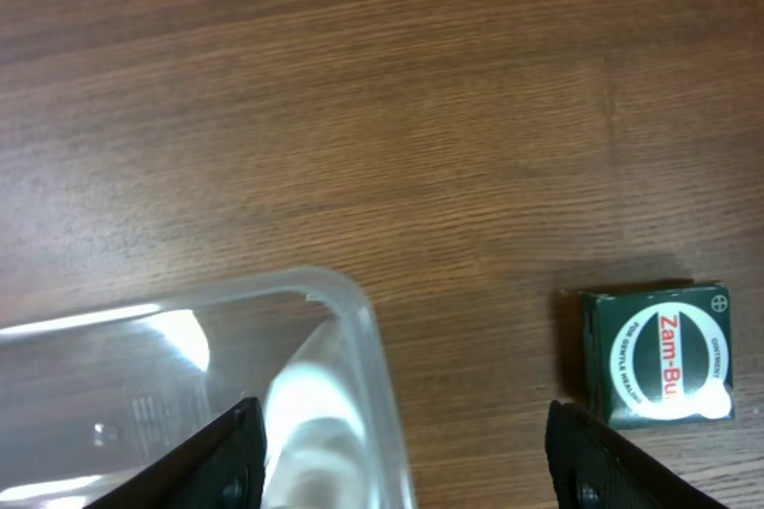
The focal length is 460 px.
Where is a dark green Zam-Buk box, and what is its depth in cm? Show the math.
Location: (657, 332)
Opposite edges: (586, 362), (729, 352)
Size in pixels = sqrt((729 - 586)^2 + (362 - 352)^2) = 143 px
Real size ≈ 6.4 cm
Distance from the camera = focal length * real size / size in pixels = 460 * 6.4 / 143 = 20.6 cm
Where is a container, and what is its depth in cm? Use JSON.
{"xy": [101, 383], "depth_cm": 23.2}
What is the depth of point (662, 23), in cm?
23.0
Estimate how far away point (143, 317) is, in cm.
23.1
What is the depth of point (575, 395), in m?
0.236
